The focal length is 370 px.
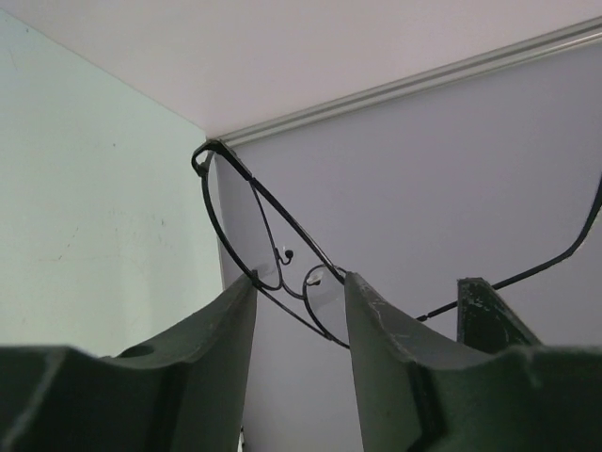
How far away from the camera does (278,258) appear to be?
2.695 feet

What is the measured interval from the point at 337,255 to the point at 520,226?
0.356m

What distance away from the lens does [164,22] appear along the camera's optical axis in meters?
0.494

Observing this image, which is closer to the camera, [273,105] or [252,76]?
[252,76]

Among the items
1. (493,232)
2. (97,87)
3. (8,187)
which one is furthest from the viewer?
(493,232)

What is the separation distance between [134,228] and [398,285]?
1.640 feet

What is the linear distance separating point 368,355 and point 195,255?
0.663m

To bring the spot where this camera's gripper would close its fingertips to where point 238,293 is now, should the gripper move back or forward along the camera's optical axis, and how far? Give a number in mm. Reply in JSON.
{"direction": "back", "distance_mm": 33}

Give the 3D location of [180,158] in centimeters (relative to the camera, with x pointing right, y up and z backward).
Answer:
(-24.6, 13.9, -72.5)

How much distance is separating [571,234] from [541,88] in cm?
28.0

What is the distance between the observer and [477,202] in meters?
0.710

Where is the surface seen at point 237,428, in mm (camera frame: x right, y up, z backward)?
(-18, -55, -100)

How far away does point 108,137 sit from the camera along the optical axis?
0.561m

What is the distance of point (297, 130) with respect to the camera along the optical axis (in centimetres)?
84.6

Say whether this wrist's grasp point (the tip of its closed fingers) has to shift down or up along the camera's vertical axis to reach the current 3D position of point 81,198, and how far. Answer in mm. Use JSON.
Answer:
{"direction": "up", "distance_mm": 59}

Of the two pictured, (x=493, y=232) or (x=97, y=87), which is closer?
(x=97, y=87)

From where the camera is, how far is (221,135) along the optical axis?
872 millimetres

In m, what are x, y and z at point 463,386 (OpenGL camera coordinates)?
(0.020, -0.019, -0.045)

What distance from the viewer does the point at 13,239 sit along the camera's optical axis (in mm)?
404

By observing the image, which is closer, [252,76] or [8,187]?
[8,187]

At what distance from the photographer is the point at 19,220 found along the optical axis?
16.29 inches

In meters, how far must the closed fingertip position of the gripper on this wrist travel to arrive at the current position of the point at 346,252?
0.642

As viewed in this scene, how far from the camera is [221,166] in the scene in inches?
35.38

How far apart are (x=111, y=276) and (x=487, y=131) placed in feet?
2.336

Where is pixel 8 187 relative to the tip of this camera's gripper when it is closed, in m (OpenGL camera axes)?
(-0.330, 0.064, -0.260)

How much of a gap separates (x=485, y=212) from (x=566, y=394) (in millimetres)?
748

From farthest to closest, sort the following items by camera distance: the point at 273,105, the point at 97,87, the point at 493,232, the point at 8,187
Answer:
the point at 273,105 → the point at 493,232 → the point at 97,87 → the point at 8,187
